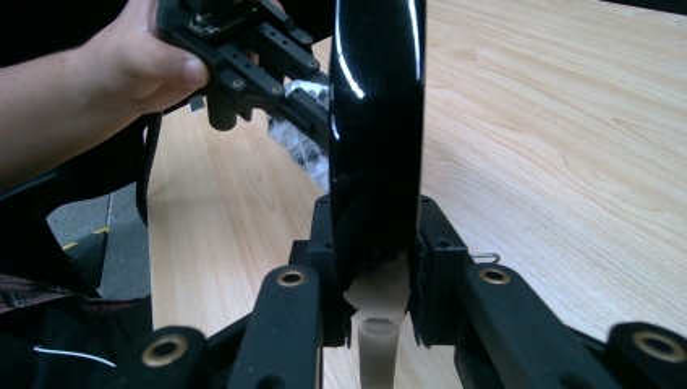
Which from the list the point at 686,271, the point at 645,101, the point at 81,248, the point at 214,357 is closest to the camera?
the point at 214,357

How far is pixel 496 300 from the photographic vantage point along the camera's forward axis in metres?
0.064

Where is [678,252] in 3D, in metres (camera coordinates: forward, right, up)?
(0.213, 0.204, -0.035)

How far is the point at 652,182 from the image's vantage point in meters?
0.250

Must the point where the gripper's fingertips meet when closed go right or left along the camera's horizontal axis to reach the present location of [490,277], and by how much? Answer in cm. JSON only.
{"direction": "right", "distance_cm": 2.1}

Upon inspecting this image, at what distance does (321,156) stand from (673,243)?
0.741ft

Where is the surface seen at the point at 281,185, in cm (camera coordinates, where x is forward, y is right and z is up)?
(35.4, -6.2, 0.9)

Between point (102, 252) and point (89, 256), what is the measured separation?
0.053m

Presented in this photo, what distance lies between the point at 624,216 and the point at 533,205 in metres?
0.055

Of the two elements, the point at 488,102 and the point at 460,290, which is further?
the point at 488,102

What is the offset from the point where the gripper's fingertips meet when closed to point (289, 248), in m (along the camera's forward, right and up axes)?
(0.183, -0.054, -0.039)

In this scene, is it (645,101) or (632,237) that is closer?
(632,237)

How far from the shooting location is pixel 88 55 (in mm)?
235

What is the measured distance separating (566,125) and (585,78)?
7.7 centimetres

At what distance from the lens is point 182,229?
0.348 meters

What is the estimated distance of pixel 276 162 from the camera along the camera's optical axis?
0.382m

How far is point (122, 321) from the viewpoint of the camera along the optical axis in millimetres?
413

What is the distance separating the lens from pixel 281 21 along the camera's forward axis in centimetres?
22.3

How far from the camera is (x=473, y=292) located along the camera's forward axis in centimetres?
6.8

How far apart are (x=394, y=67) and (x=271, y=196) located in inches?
11.86

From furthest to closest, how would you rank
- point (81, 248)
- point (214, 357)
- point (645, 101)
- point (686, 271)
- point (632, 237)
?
point (81, 248)
point (645, 101)
point (632, 237)
point (686, 271)
point (214, 357)

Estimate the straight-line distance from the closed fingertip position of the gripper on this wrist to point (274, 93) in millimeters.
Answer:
118

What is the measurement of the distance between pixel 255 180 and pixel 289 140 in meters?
0.159

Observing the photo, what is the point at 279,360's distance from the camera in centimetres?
5.1

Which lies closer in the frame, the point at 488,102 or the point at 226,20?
the point at 226,20

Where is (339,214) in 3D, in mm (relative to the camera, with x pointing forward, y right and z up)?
(64, -1, -4)

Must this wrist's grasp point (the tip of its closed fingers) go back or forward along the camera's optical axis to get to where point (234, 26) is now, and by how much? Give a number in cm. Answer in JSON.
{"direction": "forward", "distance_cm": 9.7}
